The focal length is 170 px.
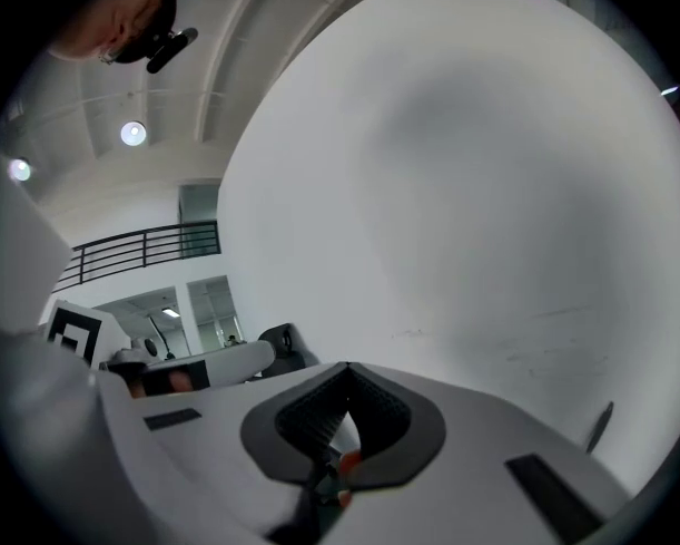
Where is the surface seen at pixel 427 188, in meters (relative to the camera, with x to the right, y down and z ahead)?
(0.186, -0.180, 0.312)

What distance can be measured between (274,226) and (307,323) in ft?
1.797

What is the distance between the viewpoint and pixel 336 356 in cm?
62.8

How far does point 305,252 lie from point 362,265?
0.974ft

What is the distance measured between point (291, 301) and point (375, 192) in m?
0.665

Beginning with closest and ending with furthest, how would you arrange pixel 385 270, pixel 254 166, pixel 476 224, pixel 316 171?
pixel 476 224 → pixel 385 270 → pixel 316 171 → pixel 254 166

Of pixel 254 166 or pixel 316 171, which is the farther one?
pixel 254 166

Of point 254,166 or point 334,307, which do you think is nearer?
point 334,307

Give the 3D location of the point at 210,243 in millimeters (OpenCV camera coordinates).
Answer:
(-2929, -670, 3281)

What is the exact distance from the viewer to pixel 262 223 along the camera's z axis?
1014mm

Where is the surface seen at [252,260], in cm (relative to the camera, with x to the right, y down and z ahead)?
(-71.2, -10.1, 127.7)

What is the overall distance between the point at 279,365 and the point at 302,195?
2.644 feet

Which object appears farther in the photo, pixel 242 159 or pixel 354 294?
pixel 242 159

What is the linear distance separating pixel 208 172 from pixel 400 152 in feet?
17.724

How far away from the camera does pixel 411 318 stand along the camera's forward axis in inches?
15.15

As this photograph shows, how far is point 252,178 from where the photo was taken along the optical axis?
110.6cm

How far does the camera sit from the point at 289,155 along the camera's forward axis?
0.683 metres

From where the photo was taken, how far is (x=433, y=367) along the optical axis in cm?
34.8

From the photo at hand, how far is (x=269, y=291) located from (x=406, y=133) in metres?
1.074

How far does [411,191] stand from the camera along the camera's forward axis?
340mm

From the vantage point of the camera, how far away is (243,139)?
4.103 feet

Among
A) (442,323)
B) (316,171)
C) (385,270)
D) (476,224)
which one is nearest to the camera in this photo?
(476,224)

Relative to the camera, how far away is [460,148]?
0.799 ft
